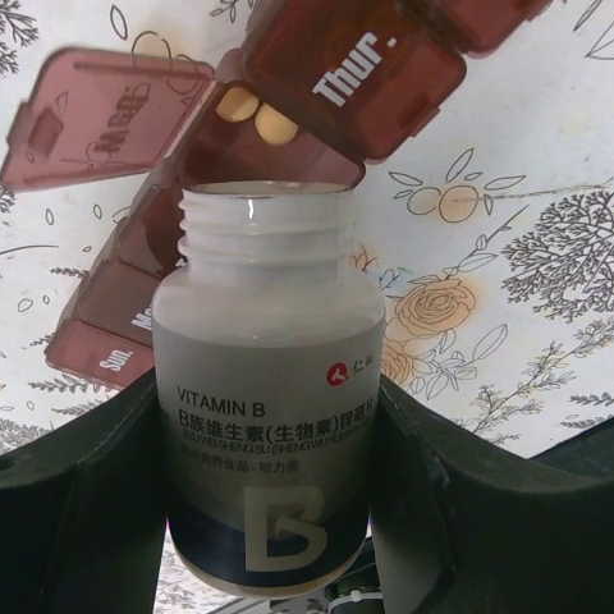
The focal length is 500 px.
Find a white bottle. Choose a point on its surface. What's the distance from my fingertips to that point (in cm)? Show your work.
Where the fingertips would meet: at (269, 372), depth: about 14.9 cm
White bottle: at (267, 333), depth: about 8.7 cm
Ahead = object depth - fingertip depth = 8.7 - 14.9 = -6.2 cm
Right of the fingertips: about 0.0 cm
Down from the fingertips: about -1.4 cm
Straight-line distance = sqrt(ahead^2 + right^2 + down^2) = sqrt((-6.2)^2 + 0.0^2 + (-1.4)^2) = 6.4 cm
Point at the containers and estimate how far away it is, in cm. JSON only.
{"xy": [374, 64], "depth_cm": 10.1}
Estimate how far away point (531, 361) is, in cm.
19.3
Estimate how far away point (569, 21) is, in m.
0.11
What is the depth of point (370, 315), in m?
0.10
